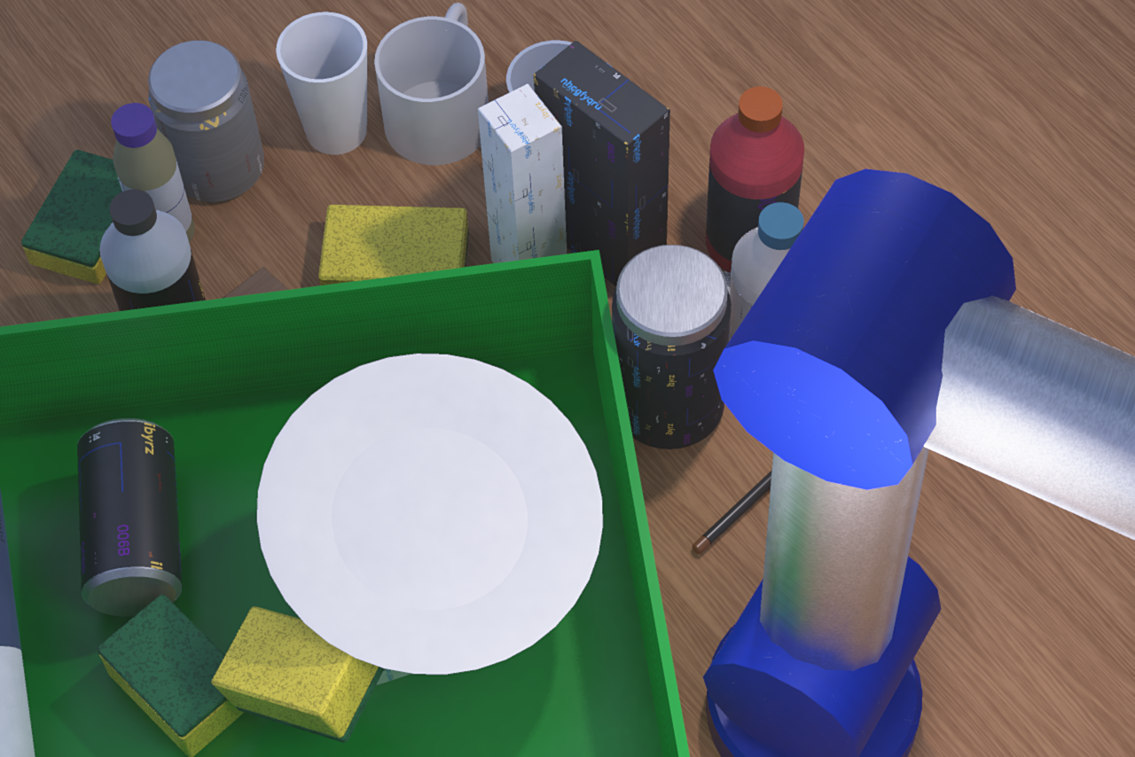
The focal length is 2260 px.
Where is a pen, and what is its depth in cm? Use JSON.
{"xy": [732, 514], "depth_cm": 156.1}
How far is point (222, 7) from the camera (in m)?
1.824
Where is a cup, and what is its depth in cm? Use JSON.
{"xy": [329, 99], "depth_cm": 167.4}
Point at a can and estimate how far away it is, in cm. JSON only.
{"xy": [128, 516], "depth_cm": 150.3}
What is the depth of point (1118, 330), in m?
1.643
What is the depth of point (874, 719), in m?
1.368
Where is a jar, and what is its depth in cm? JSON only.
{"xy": [671, 343], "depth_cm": 148.0}
